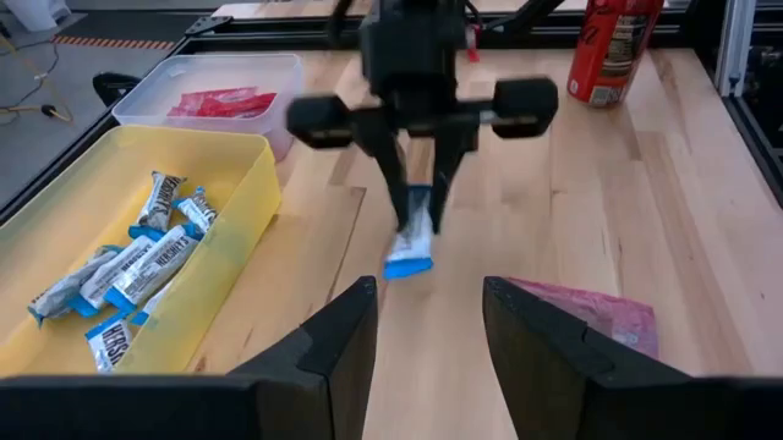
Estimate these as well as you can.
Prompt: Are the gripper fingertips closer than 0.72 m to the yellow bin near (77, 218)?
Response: Yes.

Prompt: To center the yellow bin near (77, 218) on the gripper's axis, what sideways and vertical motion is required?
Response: Left 0.317 m, down 0.068 m.

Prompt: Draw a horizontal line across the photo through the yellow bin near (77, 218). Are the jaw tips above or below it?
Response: Below.

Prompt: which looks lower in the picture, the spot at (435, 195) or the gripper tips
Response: The gripper tips.

